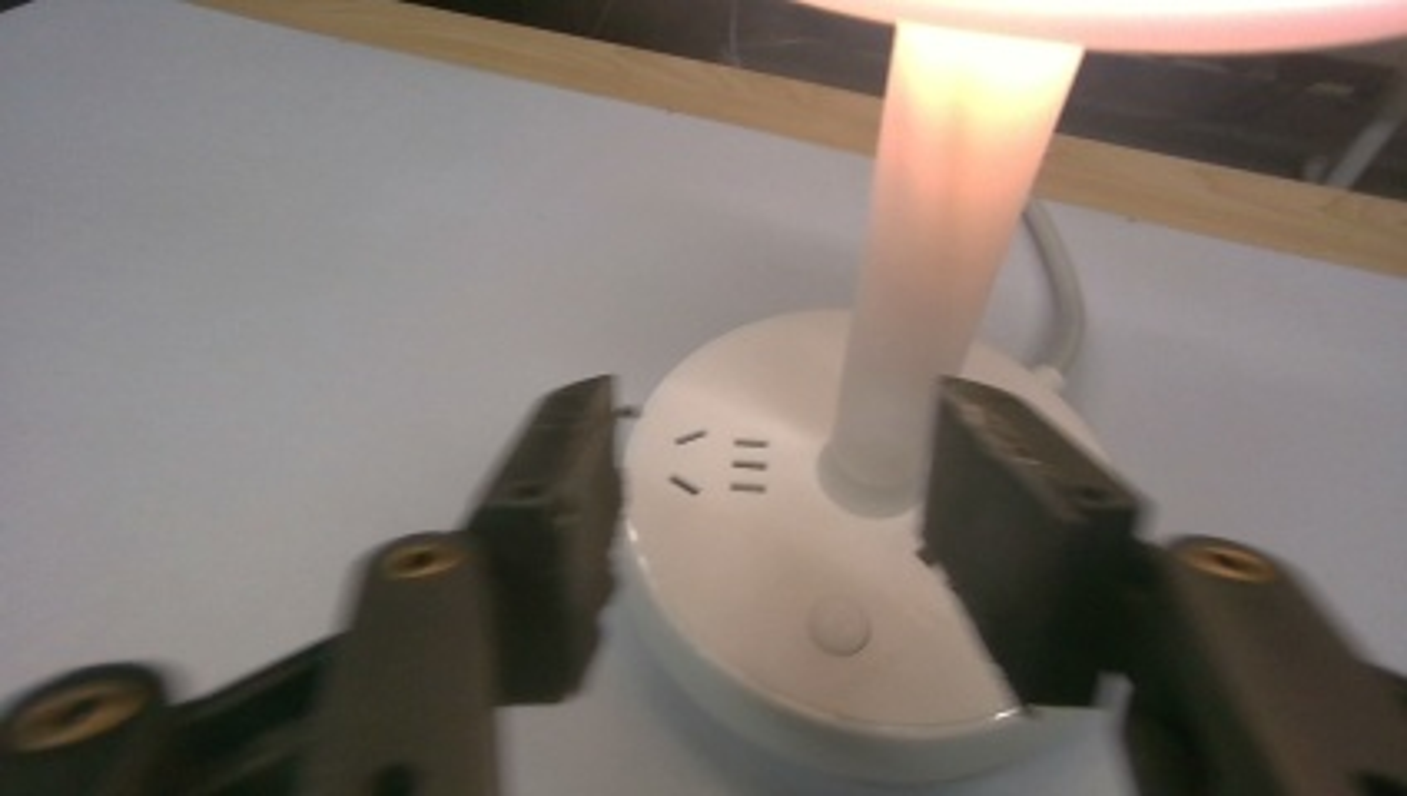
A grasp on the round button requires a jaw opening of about 1.1 cm.
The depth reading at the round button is 14.4 cm.
